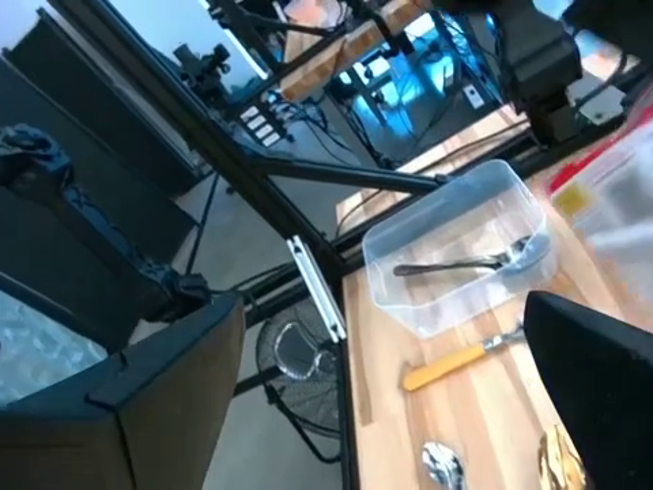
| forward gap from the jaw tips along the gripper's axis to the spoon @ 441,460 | 20.4 centimeters |
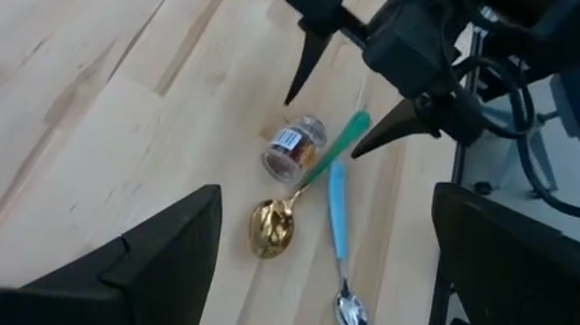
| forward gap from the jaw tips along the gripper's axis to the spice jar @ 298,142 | 22.6 centimeters |
